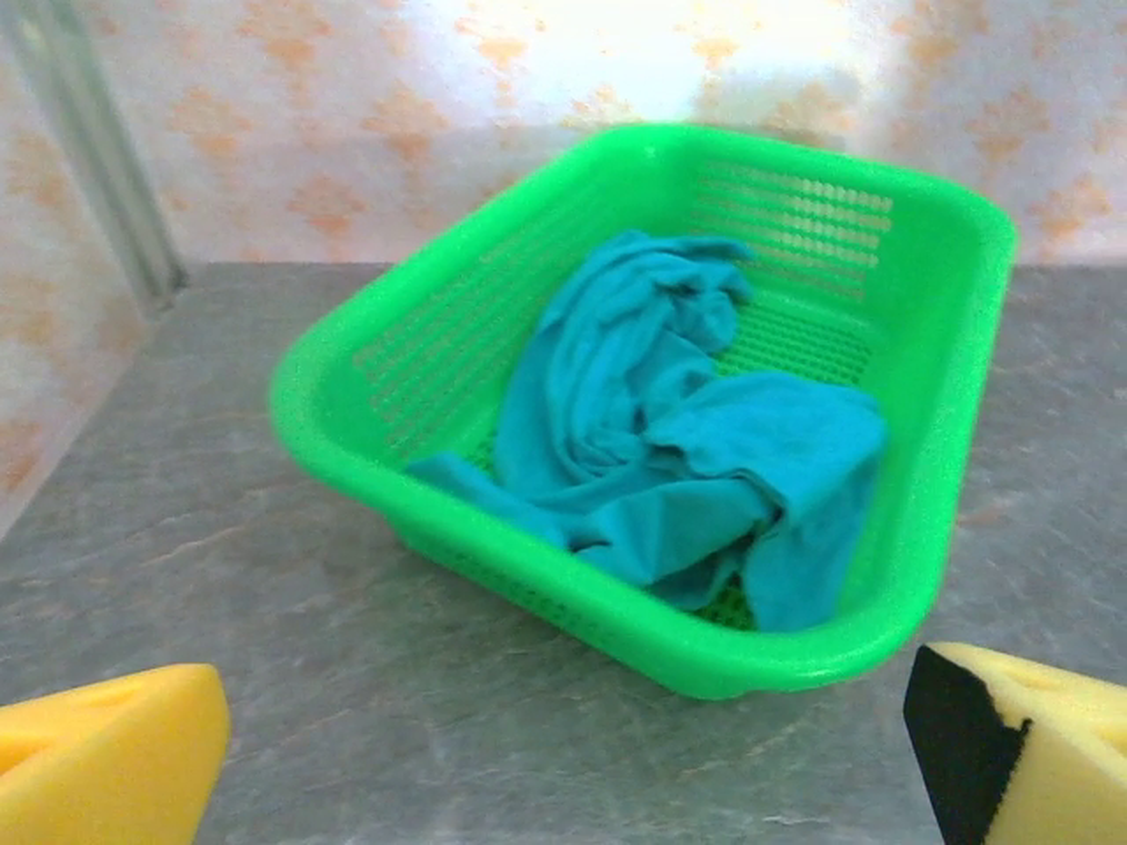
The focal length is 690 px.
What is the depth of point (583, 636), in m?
0.297
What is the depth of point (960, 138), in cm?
48.8
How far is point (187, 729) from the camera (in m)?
0.086
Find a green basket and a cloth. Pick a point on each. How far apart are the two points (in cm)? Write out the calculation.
Green basket: pixel (877, 271), depth: about 45.1 cm
Cloth: pixel (682, 476), depth: about 28.8 cm
Offset in the image plane: about 20.0 cm
Depth offset = 45.1 - 28.8 = 16.3 cm
Straight-line distance = sqrt(offset in the image plane^2 + depth offset^2) = sqrt(20.0^2 + 16.3^2) = 25.8 cm
